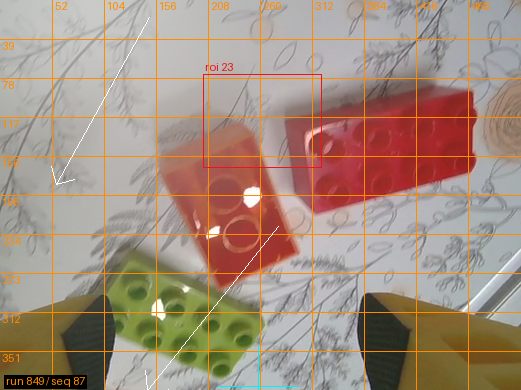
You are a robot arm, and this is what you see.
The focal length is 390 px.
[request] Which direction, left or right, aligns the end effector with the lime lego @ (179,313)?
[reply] That's left.
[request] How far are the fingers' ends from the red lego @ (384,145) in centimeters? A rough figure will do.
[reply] Approximately 8 centimetres.
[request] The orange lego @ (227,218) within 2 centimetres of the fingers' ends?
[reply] No
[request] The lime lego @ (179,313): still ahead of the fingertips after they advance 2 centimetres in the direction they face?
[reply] Yes
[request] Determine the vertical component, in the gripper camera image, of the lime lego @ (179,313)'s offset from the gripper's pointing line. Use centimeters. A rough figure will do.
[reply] Just 4 centimetres down.
